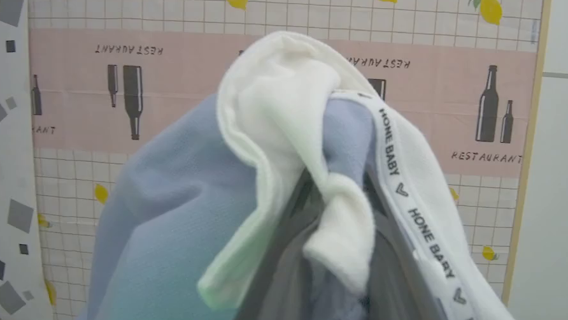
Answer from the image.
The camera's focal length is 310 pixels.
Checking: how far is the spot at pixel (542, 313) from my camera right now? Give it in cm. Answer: 93.8cm
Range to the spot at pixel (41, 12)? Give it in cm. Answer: 81.0cm
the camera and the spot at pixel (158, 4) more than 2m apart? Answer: no
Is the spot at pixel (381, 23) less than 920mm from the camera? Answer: yes
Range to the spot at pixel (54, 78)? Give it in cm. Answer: 84.0cm
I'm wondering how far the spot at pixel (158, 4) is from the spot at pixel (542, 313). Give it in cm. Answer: 147.5cm
